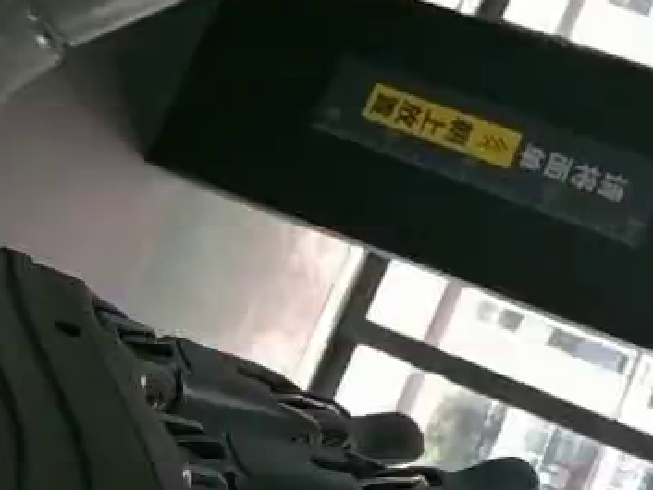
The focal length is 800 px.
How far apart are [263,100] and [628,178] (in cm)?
22.5

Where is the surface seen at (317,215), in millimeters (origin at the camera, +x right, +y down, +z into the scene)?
(-3, -17, 484)

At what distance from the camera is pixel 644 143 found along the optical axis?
1.376 ft

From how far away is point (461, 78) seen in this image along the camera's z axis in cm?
46.8

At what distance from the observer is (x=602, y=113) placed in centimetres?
43.2

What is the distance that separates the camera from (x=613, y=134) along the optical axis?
42.7 cm

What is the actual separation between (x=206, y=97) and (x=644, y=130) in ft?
0.878

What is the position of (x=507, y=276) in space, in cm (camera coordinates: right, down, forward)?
(10.0, 1.7, 43.3)

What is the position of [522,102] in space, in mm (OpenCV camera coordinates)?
(112, -82, 451)

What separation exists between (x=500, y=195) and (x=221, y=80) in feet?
0.632

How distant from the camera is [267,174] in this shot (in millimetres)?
500

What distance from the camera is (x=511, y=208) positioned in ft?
1.442

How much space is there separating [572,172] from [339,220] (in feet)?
0.452

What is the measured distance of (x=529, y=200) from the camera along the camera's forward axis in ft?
1.432

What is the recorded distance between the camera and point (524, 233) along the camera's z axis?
434 mm

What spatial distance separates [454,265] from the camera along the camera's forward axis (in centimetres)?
44.6
